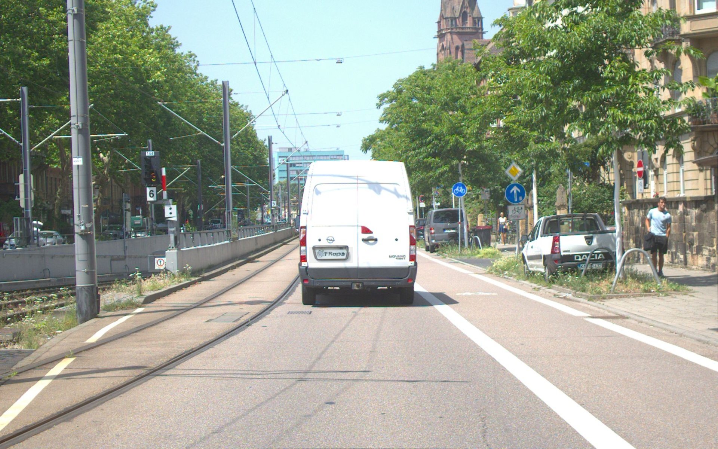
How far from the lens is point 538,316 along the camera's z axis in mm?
20292

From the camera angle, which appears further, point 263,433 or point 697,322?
point 697,322

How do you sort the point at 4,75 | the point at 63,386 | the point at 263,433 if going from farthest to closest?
the point at 4,75 → the point at 63,386 → the point at 263,433

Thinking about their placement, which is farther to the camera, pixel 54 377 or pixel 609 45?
pixel 609 45

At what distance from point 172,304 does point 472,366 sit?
38.3 feet

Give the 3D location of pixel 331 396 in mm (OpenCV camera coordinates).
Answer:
(-216, 1506, 11029)

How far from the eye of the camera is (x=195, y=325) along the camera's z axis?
18690mm

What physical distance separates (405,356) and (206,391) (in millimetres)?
3522

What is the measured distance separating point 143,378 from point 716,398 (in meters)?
5.30

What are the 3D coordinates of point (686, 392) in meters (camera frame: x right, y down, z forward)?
(2.88, 1.50, 11.20)

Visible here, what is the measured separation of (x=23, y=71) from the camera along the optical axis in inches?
2441

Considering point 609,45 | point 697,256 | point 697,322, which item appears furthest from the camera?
point 697,256

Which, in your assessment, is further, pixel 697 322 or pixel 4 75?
pixel 4 75

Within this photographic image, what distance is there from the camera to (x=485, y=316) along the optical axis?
2038cm

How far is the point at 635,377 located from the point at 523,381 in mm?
1136

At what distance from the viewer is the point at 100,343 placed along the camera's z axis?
1632 centimetres

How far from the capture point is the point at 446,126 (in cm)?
5286

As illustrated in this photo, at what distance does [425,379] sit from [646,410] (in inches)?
99.9

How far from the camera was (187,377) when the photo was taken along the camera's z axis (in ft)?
40.2

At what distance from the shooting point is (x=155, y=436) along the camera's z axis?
8.97m

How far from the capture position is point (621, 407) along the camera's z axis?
33.8 ft

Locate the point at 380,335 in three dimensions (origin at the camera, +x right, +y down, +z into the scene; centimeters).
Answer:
(31, 151, 1700)

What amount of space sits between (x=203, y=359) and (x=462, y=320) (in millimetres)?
6584
